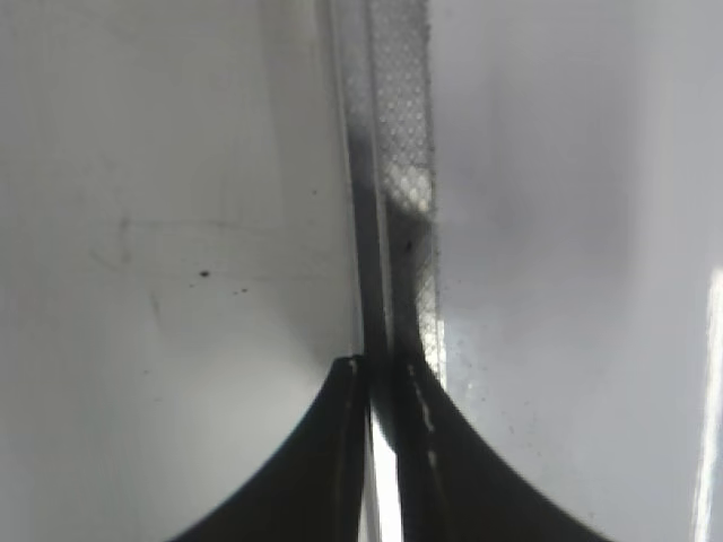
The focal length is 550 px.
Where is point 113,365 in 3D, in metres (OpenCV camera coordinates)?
(-0.055, 0.025, 0.123)

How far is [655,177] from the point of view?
0.393 feet

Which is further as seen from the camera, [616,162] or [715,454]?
[715,454]

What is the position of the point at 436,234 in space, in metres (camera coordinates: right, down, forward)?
(0.016, -0.004, 0.120)

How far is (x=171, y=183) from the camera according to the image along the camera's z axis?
11.3 cm

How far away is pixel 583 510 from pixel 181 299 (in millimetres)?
115

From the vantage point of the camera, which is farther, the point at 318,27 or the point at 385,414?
the point at 385,414

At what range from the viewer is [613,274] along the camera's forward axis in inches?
4.98

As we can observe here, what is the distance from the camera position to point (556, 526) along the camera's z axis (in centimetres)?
6.3

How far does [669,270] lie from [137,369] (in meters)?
0.121

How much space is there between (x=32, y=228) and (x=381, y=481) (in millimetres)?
97

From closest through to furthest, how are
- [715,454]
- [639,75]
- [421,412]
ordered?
1. [421,412]
2. [639,75]
3. [715,454]

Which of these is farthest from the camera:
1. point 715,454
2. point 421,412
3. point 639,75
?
point 715,454

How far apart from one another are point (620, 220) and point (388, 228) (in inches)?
2.02

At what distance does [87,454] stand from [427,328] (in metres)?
0.084

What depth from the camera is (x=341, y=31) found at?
0.345ft

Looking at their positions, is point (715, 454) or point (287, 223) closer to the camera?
point (287, 223)

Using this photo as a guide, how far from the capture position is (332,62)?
10.8 centimetres

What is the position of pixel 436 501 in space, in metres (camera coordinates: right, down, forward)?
(0.009, 0.031, 0.069)

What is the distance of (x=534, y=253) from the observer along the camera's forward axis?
0.123 m

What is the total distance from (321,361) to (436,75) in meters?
0.068

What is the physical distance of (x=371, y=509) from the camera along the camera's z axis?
0.457 ft

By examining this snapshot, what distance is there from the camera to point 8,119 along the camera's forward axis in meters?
0.107
